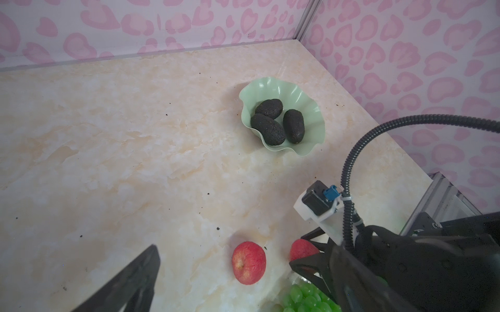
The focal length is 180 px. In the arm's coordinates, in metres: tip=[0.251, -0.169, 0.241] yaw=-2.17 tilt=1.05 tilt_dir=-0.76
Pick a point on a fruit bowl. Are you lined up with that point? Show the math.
Fruit bowl: pixel (266, 88)
Where the gripper would land if lowered straight down: (204, 268)
Error right in the image ≈ 0.118 m
Error up in the image ≈ 0.389 m
Image right, in the arm's axes = (cos(yaw), sin(yaw)) = (cos(-2.17), sin(-2.17)) = (-0.564, -0.826)
Image up, in the arm's axes = (-sin(yaw), cos(yaw)) = (0.826, -0.564)
Move = error right · image right + error up · image up = 0.118 · (-0.564, -0.826) + 0.389 · (0.826, -0.564) = (0.255, -0.317) m
New position = tip + move = (0.251, -0.169) + (0.255, -0.317) = (0.506, -0.486) m
Length of the move = √(0.255² + (-0.317)²) = 0.407 m
Lined up (within 0.02 m)? 0.407 ≥ 0.02, so no
